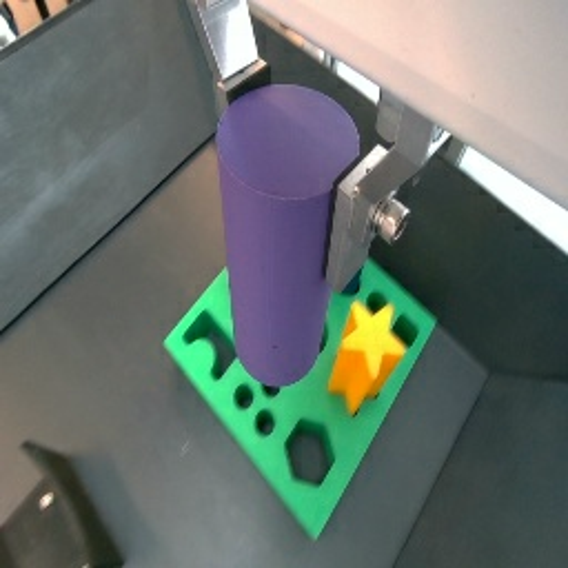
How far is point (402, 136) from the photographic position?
0.10 m

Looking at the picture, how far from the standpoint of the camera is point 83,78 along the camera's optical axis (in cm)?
48.6

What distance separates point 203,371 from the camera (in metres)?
0.39

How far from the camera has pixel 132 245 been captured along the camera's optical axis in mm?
510

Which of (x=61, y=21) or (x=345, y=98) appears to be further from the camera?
(x=61, y=21)

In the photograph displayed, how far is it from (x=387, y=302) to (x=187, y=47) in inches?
17.11

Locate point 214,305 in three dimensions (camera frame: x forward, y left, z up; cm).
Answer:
(42.1, 7.7, -1.9)

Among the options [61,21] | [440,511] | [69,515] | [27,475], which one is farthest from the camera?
[61,21]

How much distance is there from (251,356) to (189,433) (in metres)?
0.28

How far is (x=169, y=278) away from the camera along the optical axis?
0.49 m

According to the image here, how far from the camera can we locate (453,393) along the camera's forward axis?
430 mm

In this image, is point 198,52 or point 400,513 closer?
point 400,513

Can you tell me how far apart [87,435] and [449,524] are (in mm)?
412

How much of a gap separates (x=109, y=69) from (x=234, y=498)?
47.5 centimetres

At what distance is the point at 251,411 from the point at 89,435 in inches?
8.05

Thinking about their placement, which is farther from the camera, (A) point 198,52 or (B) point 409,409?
(A) point 198,52

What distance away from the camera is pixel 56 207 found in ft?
1.57

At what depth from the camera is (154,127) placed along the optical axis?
1.766 feet

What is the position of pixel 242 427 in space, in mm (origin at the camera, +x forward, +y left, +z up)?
(368, 37, -115)

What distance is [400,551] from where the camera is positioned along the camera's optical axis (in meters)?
0.37

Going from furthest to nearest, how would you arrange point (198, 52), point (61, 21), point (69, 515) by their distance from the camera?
point (198, 52)
point (61, 21)
point (69, 515)

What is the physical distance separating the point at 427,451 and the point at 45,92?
603mm

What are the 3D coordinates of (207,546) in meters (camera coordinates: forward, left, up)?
(0.371, 0.076, -0.214)
